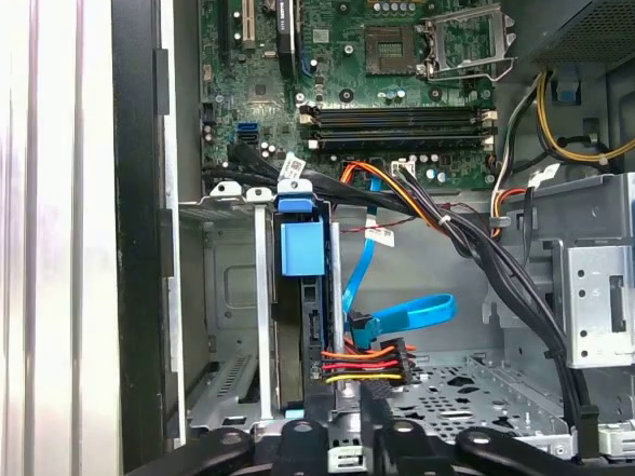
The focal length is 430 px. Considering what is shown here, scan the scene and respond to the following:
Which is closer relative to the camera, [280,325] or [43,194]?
[280,325]

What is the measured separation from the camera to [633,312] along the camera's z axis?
21.4 cm

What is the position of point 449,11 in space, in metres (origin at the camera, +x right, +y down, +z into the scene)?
(0.112, -0.193, 0.359)

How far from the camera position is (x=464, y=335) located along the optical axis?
0.38 metres

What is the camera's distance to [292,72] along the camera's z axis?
31.8 centimetres

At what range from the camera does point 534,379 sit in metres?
0.32

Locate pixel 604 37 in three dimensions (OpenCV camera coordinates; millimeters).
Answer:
(199, -139, 292)

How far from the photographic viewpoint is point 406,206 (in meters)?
0.31

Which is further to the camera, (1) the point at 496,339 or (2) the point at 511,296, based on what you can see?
(1) the point at 496,339

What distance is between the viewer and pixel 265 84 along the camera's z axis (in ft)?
1.16

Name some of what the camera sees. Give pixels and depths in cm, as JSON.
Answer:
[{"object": "disk", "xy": [311, 328], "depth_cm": 21.8}]

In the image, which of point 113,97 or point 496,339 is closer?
point 113,97

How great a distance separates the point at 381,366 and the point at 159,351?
0.11 metres

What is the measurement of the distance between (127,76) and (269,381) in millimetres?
161

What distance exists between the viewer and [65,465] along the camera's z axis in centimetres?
36.4

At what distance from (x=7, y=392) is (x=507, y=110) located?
493 millimetres

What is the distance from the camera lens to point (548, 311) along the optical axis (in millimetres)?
251

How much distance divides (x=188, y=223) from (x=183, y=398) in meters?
0.14
